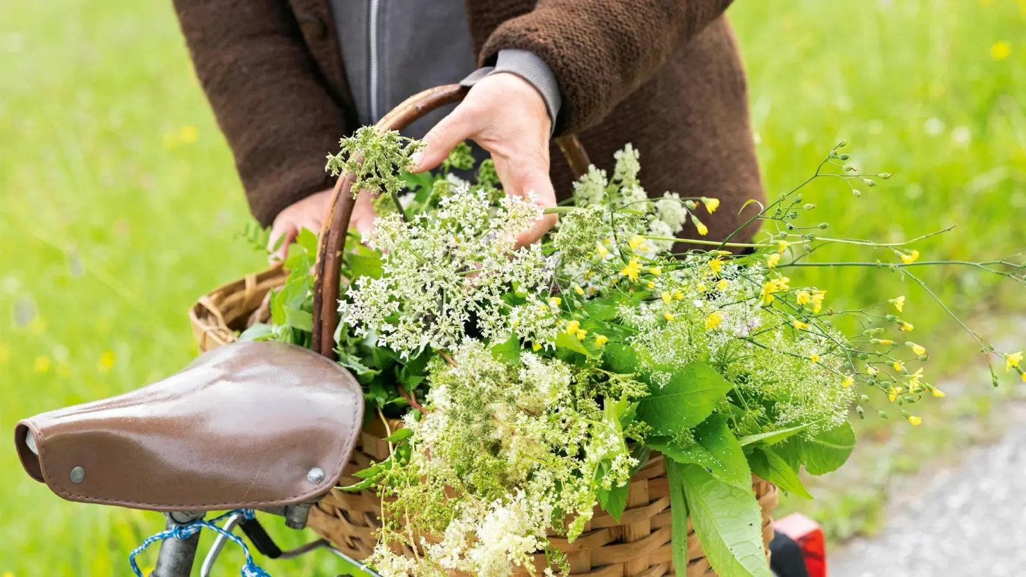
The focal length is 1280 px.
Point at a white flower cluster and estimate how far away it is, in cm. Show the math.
Location: (451, 275)
Opposite edges: (343, 314), (540, 247)
Span in the image = √((540 − 343)² + (314 − 247)²) = 208 px
Physical span ≈ 15.7 cm
Distance = focal length × physical span ÷ span in the image = 1280 × 15.7 ÷ 208 = 96.6 cm
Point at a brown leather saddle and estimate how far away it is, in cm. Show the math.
Location: (205, 434)
Opposite edges: (24, 462), (362, 409)
Span in the image = √((362 − 24)² + (462 − 409)²) = 342 px
Physical span ≈ 25.6 cm
Distance = focal length × physical span ÷ span in the image = 1280 × 25.6 ÷ 342 = 95.8 cm
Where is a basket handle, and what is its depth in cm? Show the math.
Location: (346, 209)
Opposite edges: (311, 347), (469, 88)
Span in the image = √((469 − 311)² + (347 − 88)²) = 303 px
Physical span ≈ 24.3 cm
Distance = focal length × physical span ÷ span in the image = 1280 × 24.3 ÷ 303 = 102.7 cm
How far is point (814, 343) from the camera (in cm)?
94.7
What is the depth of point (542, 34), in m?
1.14
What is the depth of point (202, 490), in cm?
94.6
